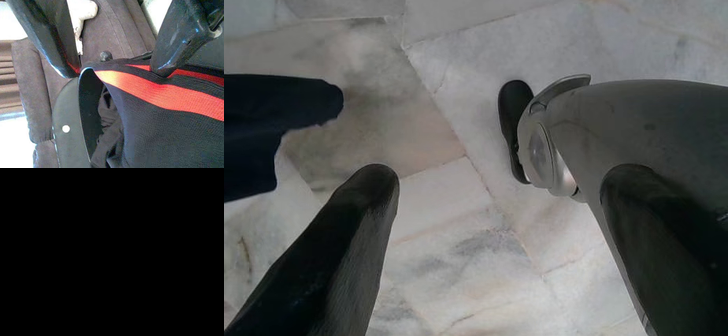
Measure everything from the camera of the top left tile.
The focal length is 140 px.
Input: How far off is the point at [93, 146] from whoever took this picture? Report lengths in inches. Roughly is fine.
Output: 13 inches
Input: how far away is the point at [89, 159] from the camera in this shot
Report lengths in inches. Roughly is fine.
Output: 13 inches
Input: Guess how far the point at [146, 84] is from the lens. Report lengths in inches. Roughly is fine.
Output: 4 inches
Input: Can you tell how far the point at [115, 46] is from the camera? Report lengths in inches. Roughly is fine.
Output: 24 inches
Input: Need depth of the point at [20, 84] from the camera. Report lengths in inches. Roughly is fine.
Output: 33 inches
